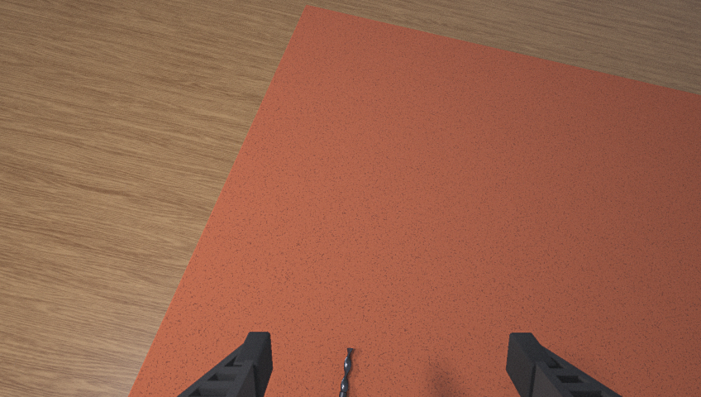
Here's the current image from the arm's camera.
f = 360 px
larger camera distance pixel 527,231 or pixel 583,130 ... pixel 583,130
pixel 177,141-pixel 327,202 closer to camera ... pixel 327,202
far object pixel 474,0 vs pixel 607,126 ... pixel 474,0
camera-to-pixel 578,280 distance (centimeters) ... 44
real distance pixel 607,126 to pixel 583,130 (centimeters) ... 5
